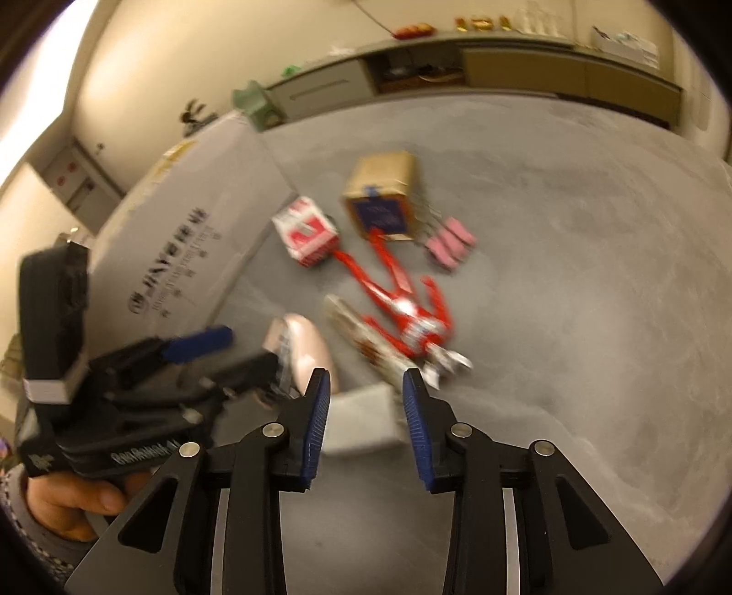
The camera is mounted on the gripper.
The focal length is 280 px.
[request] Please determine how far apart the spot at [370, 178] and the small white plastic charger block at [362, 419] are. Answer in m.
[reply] It comes to 0.156 m.
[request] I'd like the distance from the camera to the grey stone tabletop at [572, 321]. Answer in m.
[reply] Around 0.132 m.
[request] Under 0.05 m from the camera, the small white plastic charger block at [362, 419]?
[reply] no
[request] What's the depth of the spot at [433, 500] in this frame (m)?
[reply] 0.113 m or so.
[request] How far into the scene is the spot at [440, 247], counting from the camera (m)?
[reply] Looks like 0.177 m.
